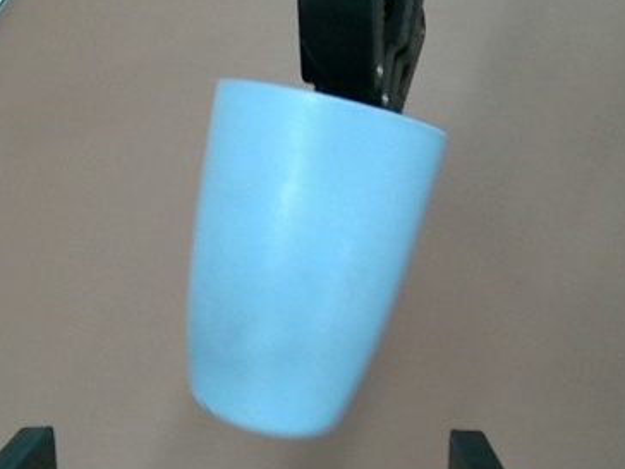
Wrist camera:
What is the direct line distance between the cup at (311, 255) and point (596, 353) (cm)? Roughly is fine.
54 centimetres.
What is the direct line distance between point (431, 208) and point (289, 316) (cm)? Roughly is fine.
49 centimetres.
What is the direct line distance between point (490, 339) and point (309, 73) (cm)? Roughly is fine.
46 centimetres.
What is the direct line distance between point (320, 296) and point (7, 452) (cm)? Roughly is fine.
13 centimetres.
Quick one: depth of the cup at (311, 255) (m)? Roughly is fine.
0.24 metres.
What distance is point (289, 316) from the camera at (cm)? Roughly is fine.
25 centimetres.
